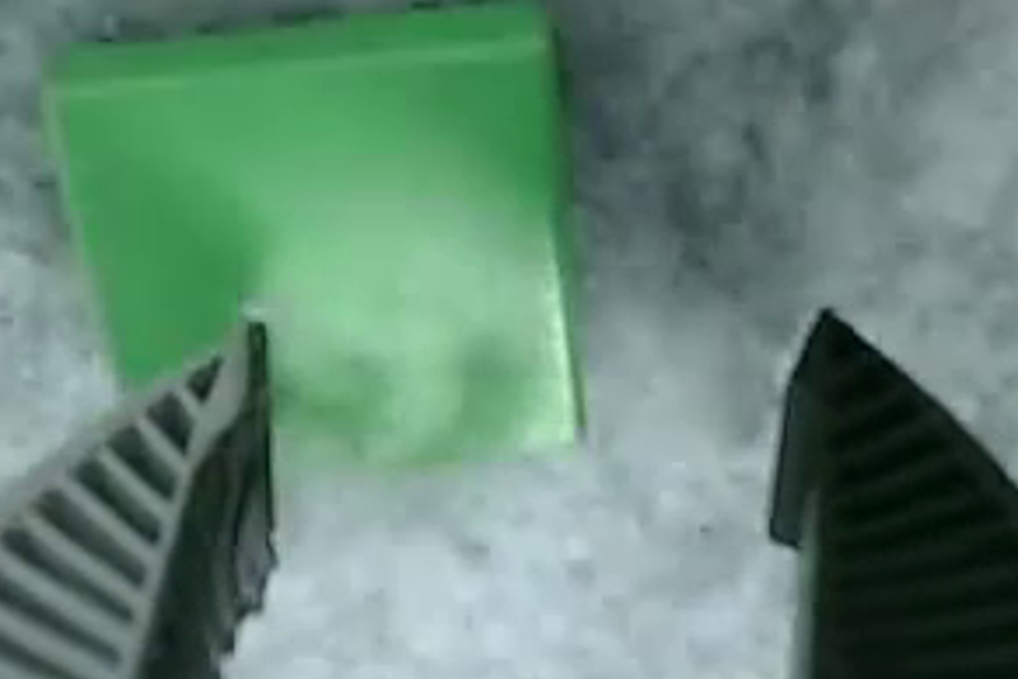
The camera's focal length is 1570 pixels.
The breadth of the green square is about 36 mm.
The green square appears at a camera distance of 118 mm.
